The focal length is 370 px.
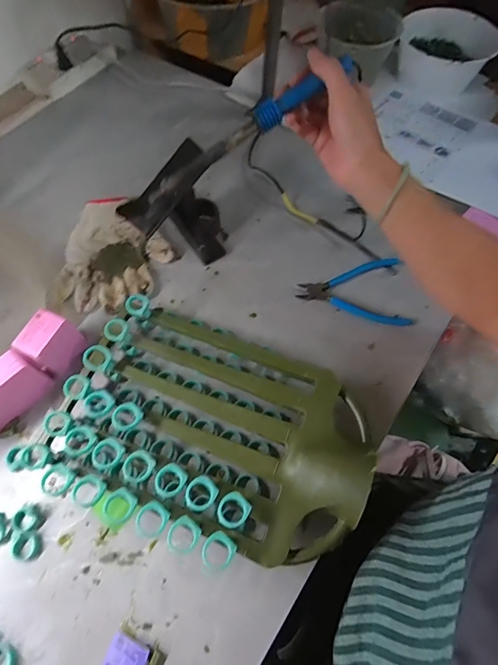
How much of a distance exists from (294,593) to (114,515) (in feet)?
0.631

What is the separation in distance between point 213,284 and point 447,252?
11.49 inches

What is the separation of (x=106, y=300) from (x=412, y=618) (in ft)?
1.550

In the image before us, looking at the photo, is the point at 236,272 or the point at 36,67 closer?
the point at 236,272

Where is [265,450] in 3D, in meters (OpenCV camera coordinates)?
(0.019, 0.132, 0.420)

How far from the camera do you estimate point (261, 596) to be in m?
0.359

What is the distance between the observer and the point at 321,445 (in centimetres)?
36.4

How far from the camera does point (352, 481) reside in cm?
34.0

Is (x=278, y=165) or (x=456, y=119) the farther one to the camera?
(x=456, y=119)

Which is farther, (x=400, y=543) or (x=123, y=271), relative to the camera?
(x=123, y=271)

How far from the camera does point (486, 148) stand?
60.8 centimetres

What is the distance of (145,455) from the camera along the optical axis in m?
0.370

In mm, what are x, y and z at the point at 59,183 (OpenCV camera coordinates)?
(-329, -257, 648)

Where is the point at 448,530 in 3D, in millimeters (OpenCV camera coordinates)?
(171, 169, 320)

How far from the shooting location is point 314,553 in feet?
1.127

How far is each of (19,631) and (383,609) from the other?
13.33 inches

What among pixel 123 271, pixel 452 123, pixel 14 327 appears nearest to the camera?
pixel 14 327

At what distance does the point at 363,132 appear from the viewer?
36.4cm

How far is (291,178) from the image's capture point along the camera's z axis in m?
0.591

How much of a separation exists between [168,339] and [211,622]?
301mm

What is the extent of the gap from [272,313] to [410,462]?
0.289m

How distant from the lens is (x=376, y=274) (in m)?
0.523

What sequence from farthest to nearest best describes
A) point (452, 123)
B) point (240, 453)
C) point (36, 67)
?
point (36, 67) → point (452, 123) → point (240, 453)
